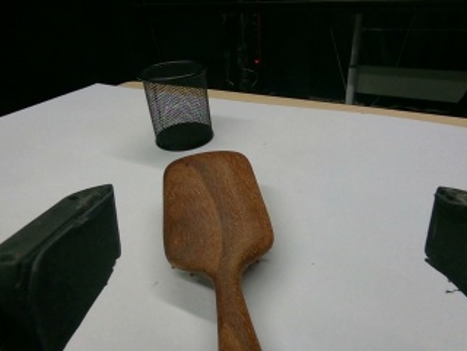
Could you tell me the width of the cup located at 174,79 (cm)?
7.5 centimetres

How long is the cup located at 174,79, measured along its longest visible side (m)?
0.125 metres

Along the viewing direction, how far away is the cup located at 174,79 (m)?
0.372 metres

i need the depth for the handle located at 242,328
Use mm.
179 millimetres

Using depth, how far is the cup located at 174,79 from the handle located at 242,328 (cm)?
28.8 centimetres

